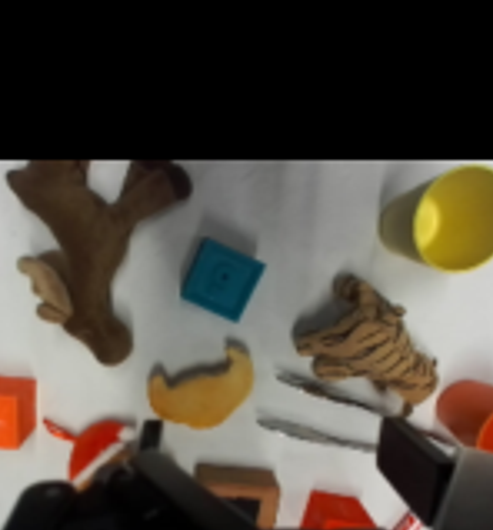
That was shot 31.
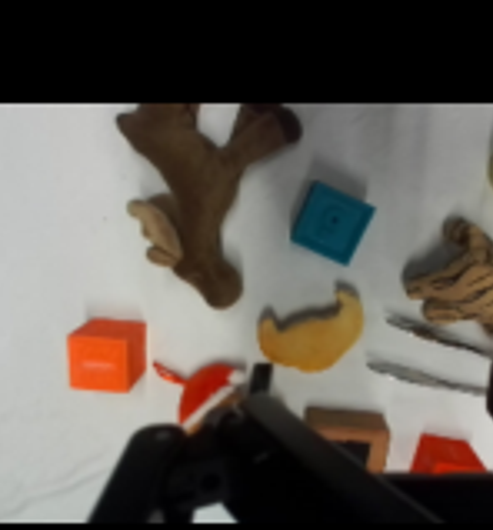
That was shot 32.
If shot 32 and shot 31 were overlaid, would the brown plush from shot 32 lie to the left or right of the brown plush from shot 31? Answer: right
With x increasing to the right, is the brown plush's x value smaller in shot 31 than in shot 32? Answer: yes
